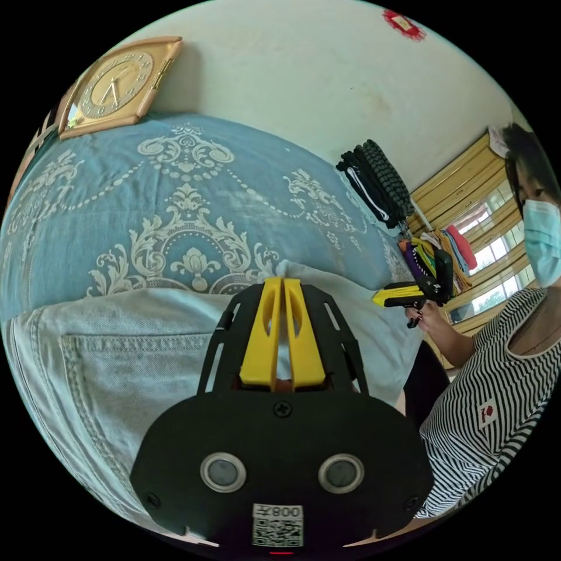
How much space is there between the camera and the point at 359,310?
0.987ft

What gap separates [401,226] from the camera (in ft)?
2.616

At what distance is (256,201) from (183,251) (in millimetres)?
187

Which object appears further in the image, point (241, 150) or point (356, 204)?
point (356, 204)

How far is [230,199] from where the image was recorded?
0.274 metres

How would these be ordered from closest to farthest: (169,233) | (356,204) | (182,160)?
(169,233), (182,160), (356,204)

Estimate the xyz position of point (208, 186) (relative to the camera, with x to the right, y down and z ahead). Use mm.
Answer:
(-139, -187, 259)

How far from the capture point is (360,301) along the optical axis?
314 mm

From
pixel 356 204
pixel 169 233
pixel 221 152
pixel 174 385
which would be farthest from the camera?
pixel 356 204

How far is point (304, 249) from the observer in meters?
0.321

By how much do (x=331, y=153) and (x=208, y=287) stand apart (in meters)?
0.938

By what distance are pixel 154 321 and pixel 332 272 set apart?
315mm

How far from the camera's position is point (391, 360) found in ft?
1.011

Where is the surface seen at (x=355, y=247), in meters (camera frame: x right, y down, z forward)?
(0.215, -0.111, 0.448)

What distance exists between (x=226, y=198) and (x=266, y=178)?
0.155 meters

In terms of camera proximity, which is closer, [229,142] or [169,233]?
[169,233]

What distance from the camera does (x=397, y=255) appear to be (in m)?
0.680

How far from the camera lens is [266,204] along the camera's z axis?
0.317 m

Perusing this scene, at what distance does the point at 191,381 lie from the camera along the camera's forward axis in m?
0.120

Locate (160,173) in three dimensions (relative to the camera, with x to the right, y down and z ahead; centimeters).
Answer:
(-22.7, -20.8, 21.2)

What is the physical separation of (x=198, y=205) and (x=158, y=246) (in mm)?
100

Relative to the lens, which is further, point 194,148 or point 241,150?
point 241,150

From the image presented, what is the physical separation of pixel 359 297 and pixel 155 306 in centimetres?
33.7
